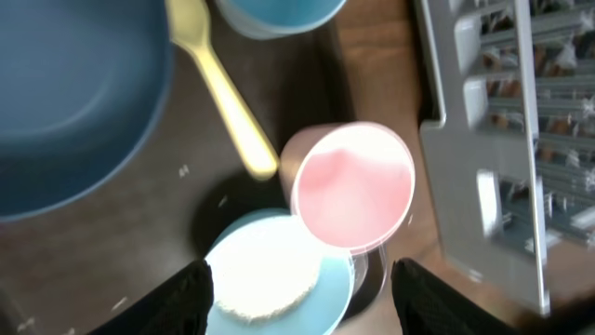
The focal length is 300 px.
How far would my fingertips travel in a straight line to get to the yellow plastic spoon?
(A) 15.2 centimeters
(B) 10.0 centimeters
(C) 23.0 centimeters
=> A
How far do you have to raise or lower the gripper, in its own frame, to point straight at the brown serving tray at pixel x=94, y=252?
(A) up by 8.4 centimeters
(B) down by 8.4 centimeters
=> B
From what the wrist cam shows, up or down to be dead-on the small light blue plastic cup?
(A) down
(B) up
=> B
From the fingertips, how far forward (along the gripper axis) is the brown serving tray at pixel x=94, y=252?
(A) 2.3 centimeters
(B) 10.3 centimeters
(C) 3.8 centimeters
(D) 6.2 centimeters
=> B
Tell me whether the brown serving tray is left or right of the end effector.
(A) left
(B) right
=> A
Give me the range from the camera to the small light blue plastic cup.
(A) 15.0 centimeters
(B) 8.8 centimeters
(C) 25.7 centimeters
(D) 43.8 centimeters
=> A
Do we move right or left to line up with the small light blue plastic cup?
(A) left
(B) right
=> A
